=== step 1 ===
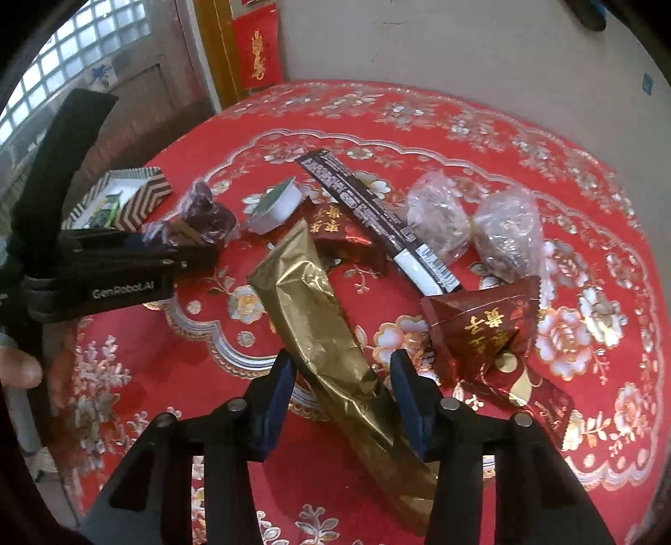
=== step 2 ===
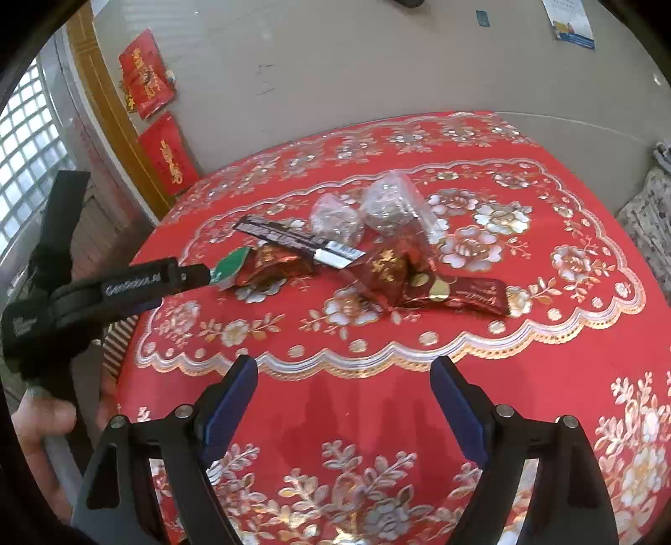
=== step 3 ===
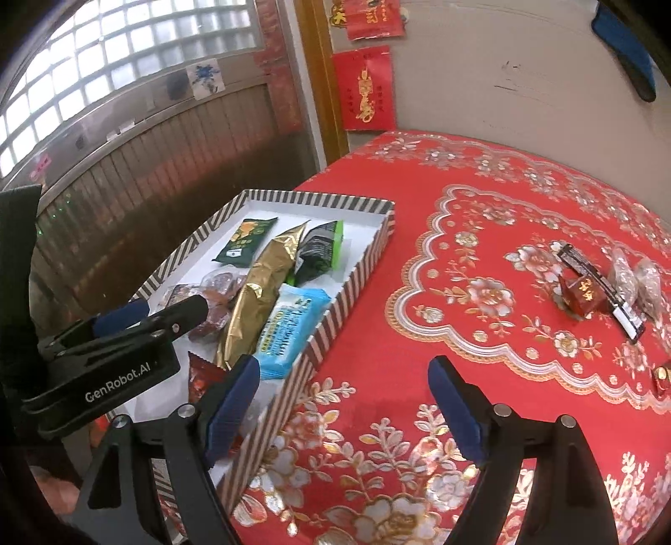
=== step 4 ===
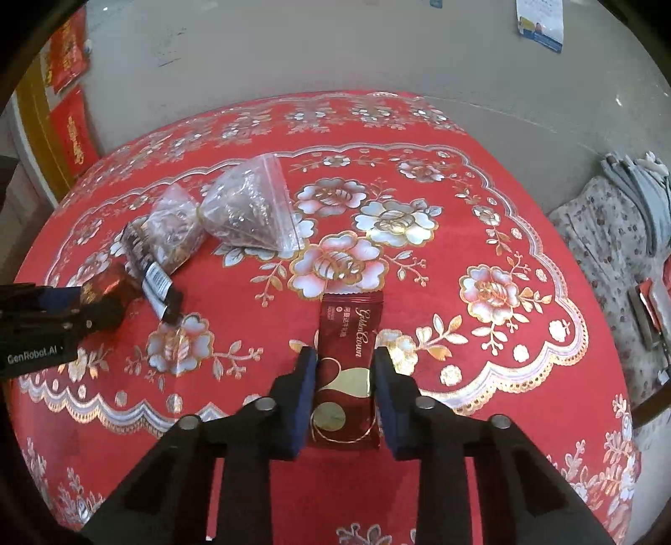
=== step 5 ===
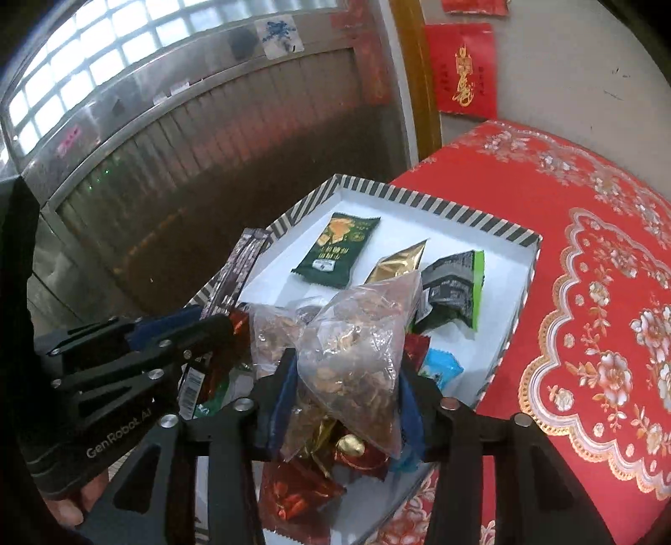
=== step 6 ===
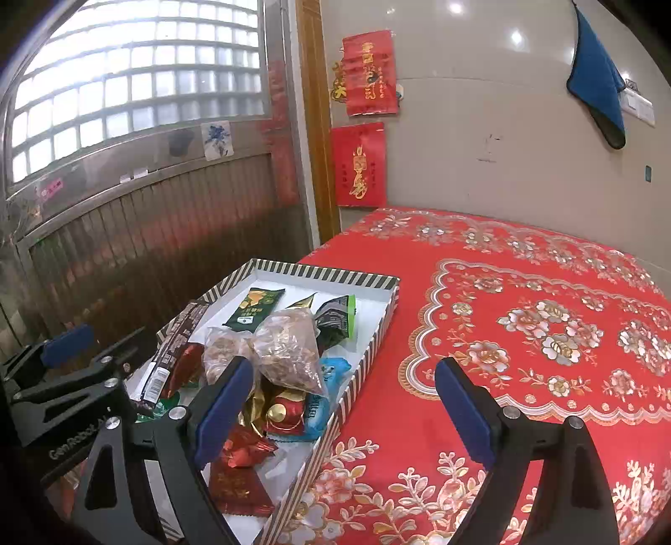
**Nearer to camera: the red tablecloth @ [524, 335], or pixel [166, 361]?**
pixel [166, 361]

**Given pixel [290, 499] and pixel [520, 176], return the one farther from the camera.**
pixel [520, 176]

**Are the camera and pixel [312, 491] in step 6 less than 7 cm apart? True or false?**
false

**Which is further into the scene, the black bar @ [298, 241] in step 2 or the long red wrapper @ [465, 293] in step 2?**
black bar

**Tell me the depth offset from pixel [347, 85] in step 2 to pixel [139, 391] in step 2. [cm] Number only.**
-26.6

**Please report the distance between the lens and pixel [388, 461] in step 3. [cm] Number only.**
13.5

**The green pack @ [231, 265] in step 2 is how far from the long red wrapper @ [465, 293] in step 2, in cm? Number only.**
22.0

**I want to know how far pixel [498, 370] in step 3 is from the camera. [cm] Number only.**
16.1

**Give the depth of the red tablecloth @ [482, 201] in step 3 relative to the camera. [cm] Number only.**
30.8

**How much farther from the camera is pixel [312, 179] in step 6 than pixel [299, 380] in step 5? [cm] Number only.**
60.8

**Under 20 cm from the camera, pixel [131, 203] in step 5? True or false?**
false

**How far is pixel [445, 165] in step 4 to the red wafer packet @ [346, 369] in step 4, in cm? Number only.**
23.9

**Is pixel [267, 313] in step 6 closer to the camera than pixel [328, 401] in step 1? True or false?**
false

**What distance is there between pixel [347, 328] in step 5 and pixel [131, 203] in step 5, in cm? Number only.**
37.1

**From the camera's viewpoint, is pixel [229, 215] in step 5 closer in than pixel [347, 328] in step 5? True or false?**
false

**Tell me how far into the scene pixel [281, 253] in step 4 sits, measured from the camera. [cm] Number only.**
17.1

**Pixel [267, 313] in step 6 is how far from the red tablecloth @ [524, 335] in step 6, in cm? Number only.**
30.7

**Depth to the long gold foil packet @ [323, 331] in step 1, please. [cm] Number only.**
10.8

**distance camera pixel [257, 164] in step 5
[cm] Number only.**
38.7

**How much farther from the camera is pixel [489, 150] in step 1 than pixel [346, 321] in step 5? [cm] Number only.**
13.8

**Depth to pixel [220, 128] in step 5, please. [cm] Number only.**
30.9

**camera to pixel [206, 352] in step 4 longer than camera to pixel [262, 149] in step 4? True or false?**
false

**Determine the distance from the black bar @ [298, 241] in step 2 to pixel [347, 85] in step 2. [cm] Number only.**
50.0

